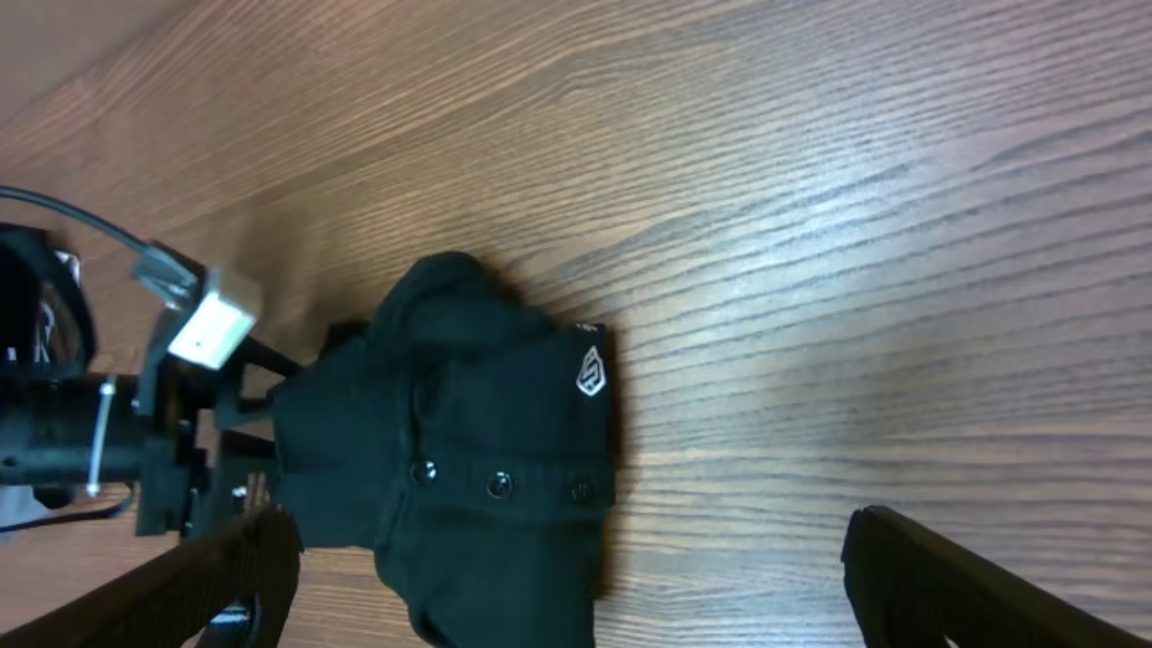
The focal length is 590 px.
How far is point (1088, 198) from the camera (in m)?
0.23
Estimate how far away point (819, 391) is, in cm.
27.6
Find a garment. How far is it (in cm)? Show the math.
Pixel: (441, 422)
Edges: (279, 450), (609, 450)
Apparent span = 609 − 279 = 330 px
Physical span ≈ 16.9 cm
Depth = focal length × physical span / apparent span = 590 × 16.9 / 330 = 30.2 cm
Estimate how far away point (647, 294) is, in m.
0.31
